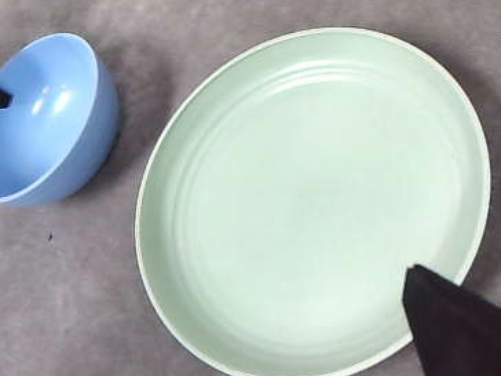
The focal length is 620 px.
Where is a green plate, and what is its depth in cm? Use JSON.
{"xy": [315, 201], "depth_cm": 34.2}
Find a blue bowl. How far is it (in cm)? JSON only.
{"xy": [48, 132], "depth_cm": 48.9}
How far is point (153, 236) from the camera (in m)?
0.37
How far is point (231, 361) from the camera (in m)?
0.31
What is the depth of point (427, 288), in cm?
11.1
